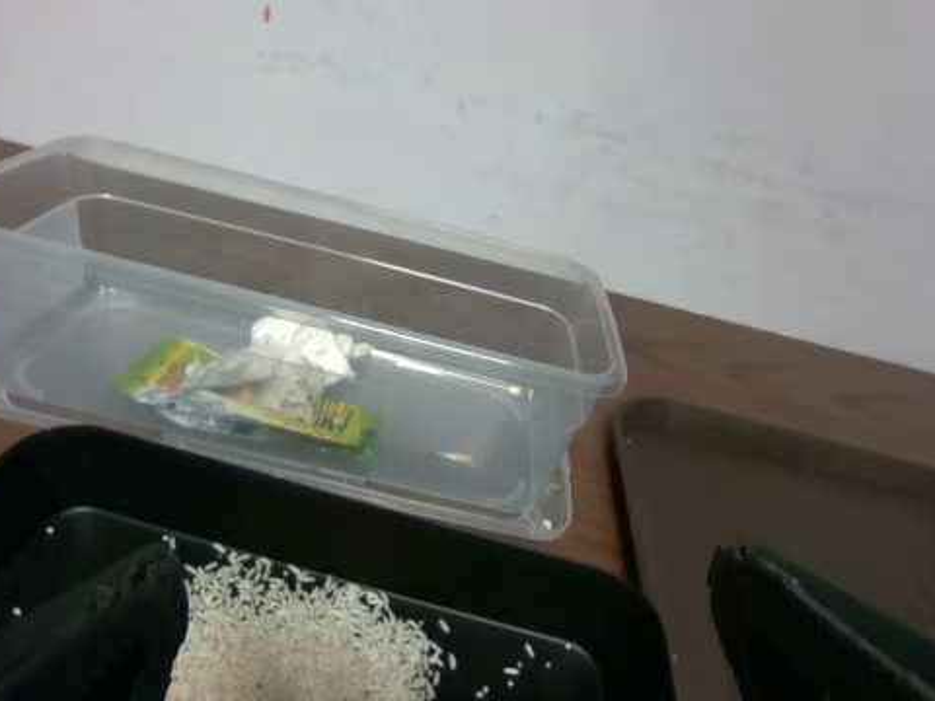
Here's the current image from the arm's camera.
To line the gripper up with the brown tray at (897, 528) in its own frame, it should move 11.6 inches to the right and 8.3 inches down.
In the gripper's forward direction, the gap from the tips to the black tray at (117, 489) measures 5.9 inches.
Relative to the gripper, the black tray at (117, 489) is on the left.
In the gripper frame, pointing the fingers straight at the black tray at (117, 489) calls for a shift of 5.7 inches to the left and 4.1 inches down.
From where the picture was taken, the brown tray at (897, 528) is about 16.0 inches away.
